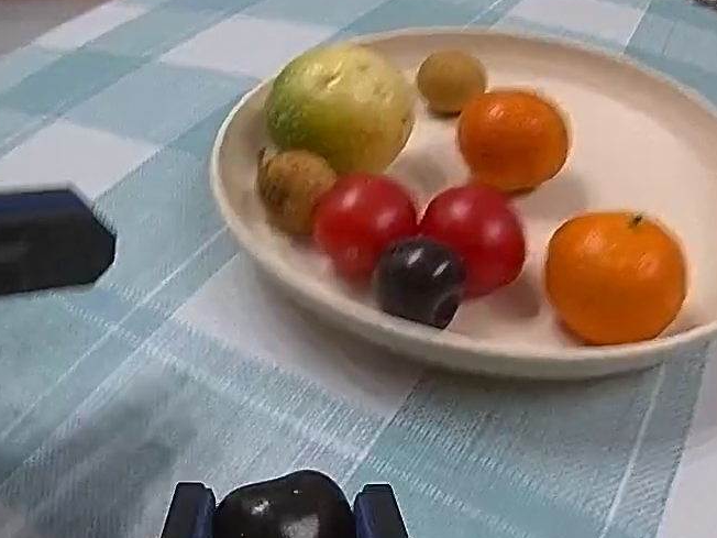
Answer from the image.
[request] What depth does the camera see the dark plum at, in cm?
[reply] 16.7
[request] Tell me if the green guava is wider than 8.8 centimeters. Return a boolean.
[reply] False
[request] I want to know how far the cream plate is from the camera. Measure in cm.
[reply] 22.0
